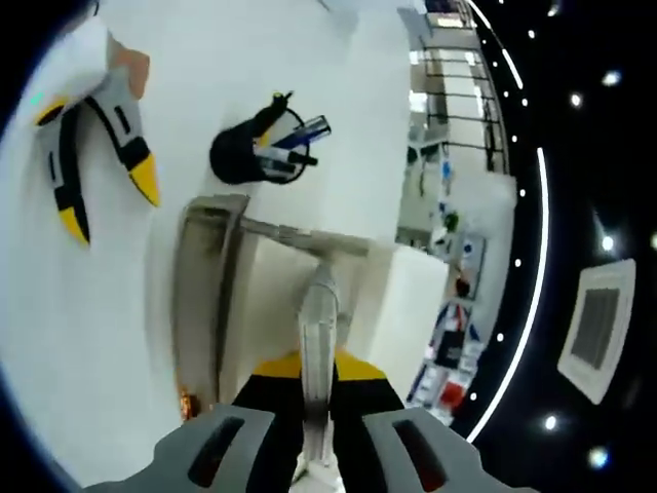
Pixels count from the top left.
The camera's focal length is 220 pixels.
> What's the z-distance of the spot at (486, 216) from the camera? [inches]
roughly 150.8 in
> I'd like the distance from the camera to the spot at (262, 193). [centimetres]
roughly 31.3 cm
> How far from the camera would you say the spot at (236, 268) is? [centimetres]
roughly 13.0 cm
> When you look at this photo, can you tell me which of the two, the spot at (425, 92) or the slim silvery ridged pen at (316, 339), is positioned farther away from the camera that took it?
the spot at (425, 92)
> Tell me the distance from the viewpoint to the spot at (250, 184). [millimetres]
roughly 292 mm
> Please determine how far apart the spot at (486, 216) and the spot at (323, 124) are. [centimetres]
roughly 519.7 cm
